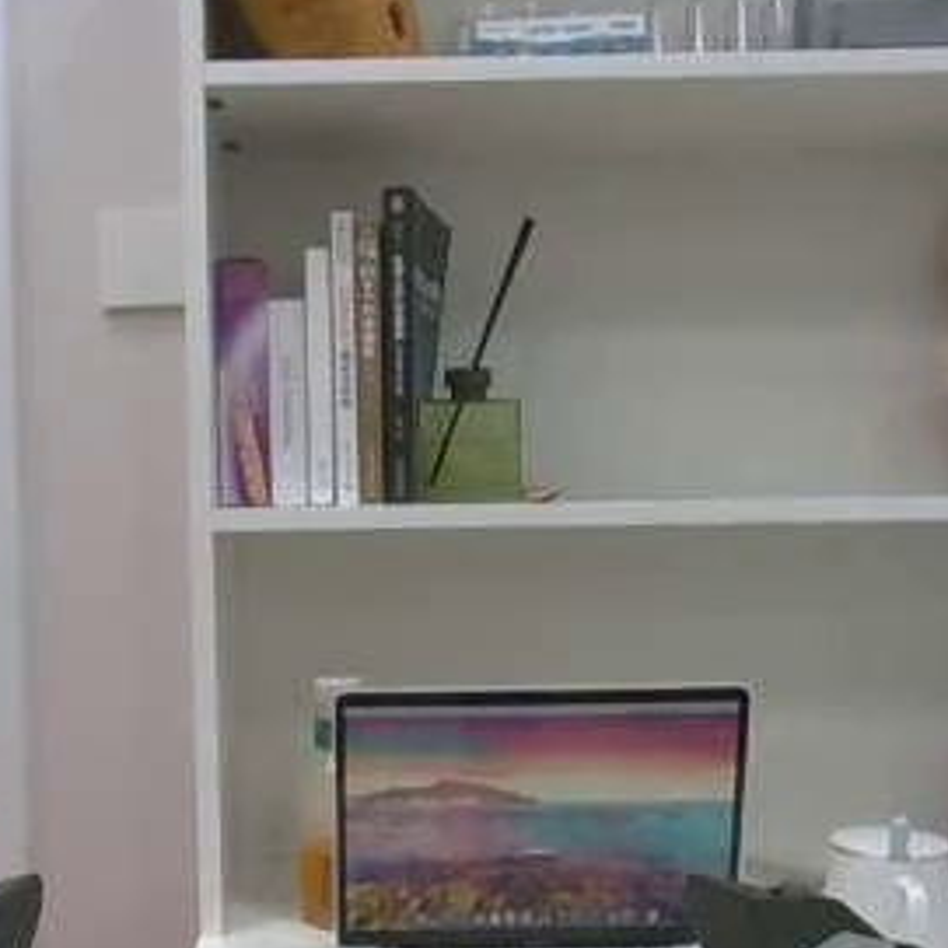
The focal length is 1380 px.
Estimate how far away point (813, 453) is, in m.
1.30
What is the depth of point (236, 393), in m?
1.13
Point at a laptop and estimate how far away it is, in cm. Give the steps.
Location: (526, 830)
Edge pixels: (341, 851), (739, 851)
Size in pixels = 739 − 341 = 398 px
Physical size ≈ 29.3 cm
Distance = focal length × physical size / size in pixels = 1380 × 29.3 / 398 = 101.6 cm
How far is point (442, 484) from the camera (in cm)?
119.0
